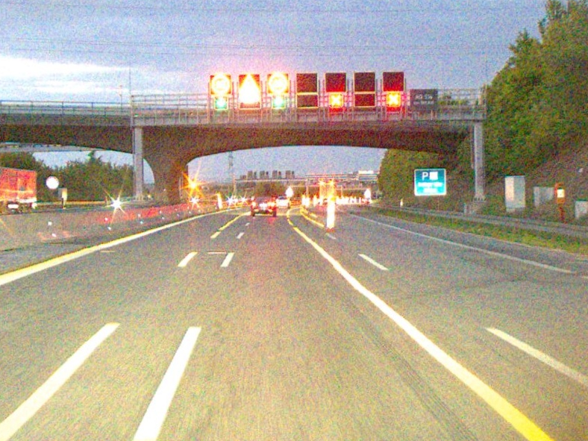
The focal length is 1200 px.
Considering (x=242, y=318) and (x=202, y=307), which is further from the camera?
(x=202, y=307)

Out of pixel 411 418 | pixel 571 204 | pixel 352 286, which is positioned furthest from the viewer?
pixel 571 204

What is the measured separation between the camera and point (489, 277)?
2346 centimetres

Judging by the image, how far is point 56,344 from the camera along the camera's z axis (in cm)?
1236

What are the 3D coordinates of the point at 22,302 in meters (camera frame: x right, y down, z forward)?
(-3.86, 1.11, 17.10)

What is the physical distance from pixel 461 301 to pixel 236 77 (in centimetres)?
5803

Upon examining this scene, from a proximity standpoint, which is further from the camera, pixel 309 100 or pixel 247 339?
pixel 309 100

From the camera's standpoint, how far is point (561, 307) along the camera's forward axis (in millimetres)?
17023

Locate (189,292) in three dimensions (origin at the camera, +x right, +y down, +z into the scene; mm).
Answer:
(-1663, 1085, 19195)

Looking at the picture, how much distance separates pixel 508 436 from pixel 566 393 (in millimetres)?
1912

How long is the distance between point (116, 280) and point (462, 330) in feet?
30.0

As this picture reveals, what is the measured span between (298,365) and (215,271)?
1341 centimetres

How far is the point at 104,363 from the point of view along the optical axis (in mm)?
10971

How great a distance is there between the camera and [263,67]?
2966 inches

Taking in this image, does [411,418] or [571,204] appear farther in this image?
[571,204]

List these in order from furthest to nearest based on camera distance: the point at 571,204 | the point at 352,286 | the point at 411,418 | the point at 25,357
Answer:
the point at 571,204, the point at 352,286, the point at 25,357, the point at 411,418

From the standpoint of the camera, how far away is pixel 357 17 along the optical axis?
7485 cm

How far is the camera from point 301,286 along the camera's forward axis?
20360 mm

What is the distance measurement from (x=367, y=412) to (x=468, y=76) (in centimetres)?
6841

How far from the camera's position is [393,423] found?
26.8 feet

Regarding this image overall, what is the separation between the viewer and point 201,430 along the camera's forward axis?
7898 millimetres

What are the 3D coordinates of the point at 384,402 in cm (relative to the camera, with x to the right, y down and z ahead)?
(67, 129, 903)

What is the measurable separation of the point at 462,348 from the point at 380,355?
1.09 metres
